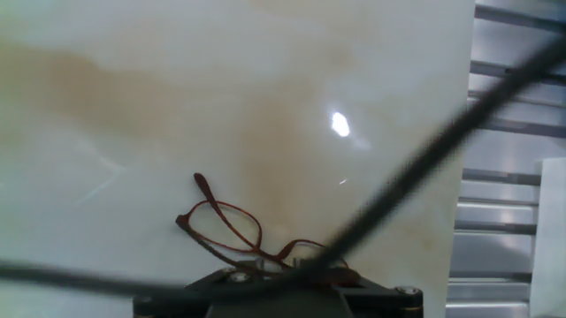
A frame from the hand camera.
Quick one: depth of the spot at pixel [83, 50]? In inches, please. approximately 9.1in
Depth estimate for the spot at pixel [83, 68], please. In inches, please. approximately 9.2in
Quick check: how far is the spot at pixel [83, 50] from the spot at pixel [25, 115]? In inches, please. approximately 1.9in
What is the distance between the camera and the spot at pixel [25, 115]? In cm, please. approximately 22.9cm
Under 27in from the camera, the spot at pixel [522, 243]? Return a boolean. true
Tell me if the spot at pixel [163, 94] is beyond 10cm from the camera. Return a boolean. true
